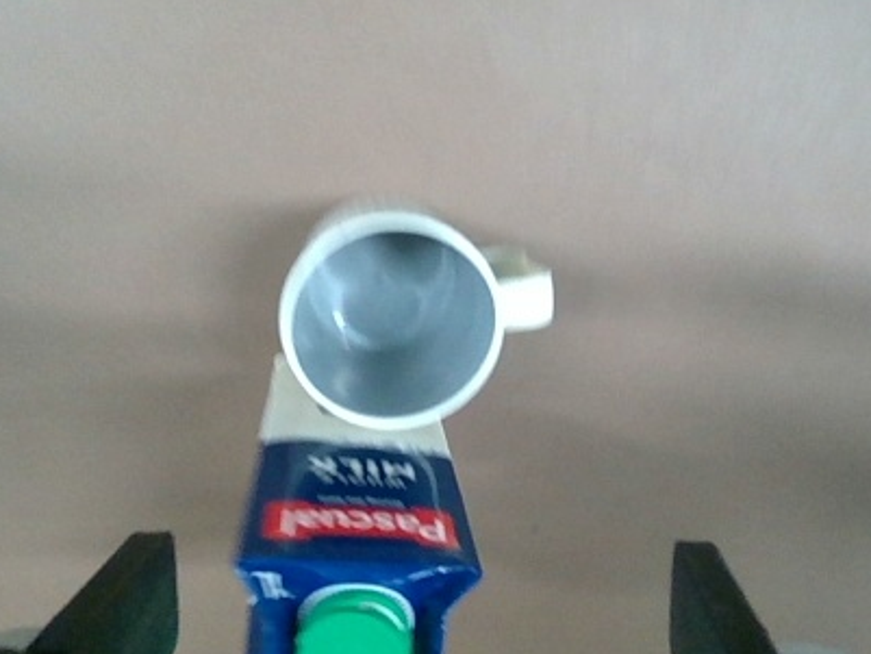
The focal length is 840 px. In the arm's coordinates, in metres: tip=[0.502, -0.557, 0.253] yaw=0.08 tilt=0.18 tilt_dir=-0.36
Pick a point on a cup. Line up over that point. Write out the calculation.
Cup: at (396, 311)
Where the gripper would land: (372, 313)
Error right in the image ≈ 0.012 m
Error up in the image ≈ 0.000 m
Image right, in the arm's axes = (cos(yaw), sin(yaw)) = (cos(0.08), sin(0.08)) = (0.997, 0.080)
Image up, in the arm's axes = (-sin(yaw), cos(yaw)) = (-0.080, 0.997)
Move = error right × image right + error up × image up = 0.012 × (0.997, 0.080) + 0.000 × (-0.080, 0.997) = (0.012, 0.001) m
Target = tip + move = (0.502, -0.557) + (0.012, 0.001) = (0.514, -0.556) m
Length of the move = √(0.012² + 0.001²) = 0.012 m
Lined up already (within 0.02 m)? 0.012 < 0.02, so yes
